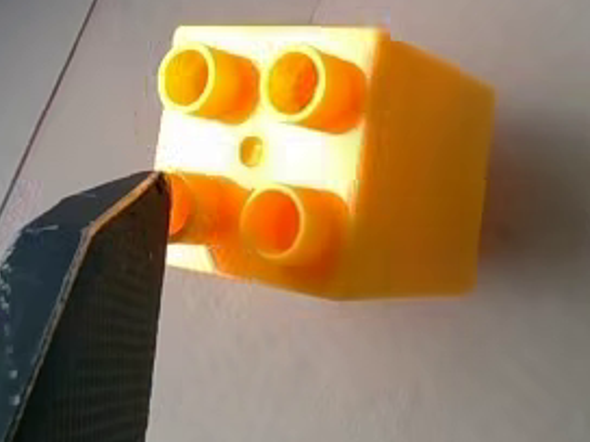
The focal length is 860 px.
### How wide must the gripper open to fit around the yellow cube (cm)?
4.4 centimetres

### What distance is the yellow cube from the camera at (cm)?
10.1 centimetres, roughly.

